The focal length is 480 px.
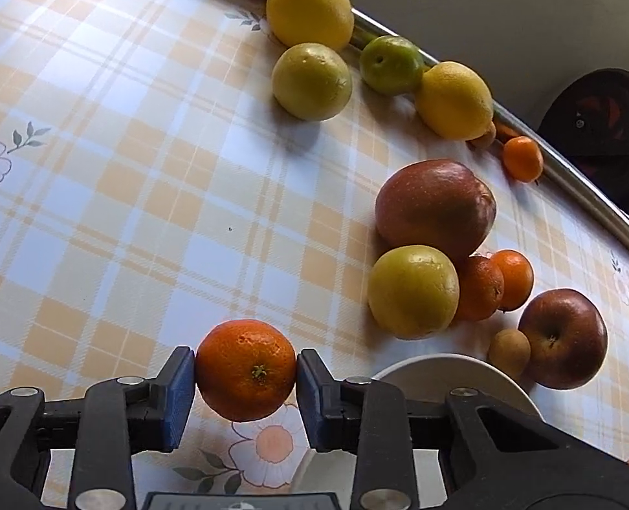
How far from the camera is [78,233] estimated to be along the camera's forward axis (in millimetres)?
189

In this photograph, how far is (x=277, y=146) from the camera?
27.1 cm

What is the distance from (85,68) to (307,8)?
0.146 metres

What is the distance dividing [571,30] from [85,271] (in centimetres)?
154.7

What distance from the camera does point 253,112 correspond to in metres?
0.273

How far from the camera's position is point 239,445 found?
18.8 cm

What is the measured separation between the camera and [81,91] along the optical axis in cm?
21.8

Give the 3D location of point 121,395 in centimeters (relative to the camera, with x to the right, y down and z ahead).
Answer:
(-4.1, 3.1, 9.5)

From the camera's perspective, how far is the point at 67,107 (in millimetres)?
210

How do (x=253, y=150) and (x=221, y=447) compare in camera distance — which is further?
(x=253, y=150)

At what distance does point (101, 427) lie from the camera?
0.264 ft

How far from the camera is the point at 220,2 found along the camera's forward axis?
0.308m

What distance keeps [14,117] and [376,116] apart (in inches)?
9.38

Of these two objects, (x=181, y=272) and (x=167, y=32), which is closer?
(x=181, y=272)

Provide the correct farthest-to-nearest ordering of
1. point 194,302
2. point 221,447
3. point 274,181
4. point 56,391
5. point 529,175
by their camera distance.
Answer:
1. point 529,175
2. point 274,181
3. point 194,302
4. point 221,447
5. point 56,391

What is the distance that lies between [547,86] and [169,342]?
1606mm

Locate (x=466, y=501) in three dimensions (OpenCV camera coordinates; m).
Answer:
(0.024, 0.036, 0.063)

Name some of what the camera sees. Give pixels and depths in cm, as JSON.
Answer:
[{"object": "orange mandarin", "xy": [242, 358], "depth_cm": 13.8}, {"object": "plate", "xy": [439, 373], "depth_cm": 23.0}]
